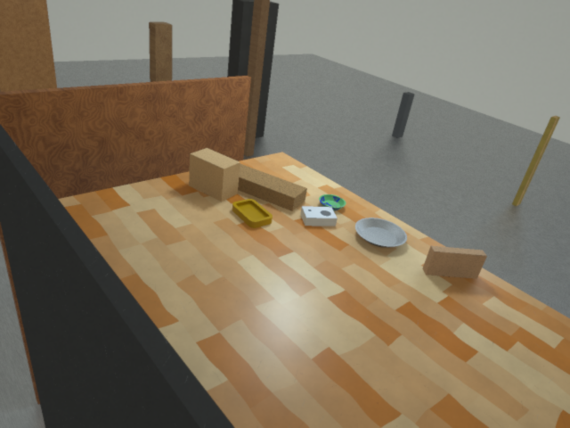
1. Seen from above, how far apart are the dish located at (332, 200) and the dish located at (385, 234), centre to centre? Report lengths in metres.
0.146 metres
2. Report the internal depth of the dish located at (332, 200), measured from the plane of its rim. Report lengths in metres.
0.010 metres
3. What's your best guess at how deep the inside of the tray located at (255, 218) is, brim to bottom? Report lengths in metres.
0.008 metres
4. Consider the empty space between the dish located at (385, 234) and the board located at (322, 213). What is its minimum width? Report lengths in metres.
0.040 metres
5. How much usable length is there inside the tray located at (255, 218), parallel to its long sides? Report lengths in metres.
0.073 metres
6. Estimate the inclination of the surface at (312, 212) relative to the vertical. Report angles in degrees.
89 deg
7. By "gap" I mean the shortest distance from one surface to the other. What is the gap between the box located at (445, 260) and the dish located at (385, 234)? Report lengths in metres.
0.061 metres
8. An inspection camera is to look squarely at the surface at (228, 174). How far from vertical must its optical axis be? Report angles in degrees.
90 deg
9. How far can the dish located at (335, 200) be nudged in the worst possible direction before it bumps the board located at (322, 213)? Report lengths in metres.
0.010 metres
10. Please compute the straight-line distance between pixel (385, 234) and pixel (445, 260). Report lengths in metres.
0.149 metres
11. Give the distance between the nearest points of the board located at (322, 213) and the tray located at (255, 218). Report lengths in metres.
0.069 metres
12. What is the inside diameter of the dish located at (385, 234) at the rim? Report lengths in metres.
0.101 metres
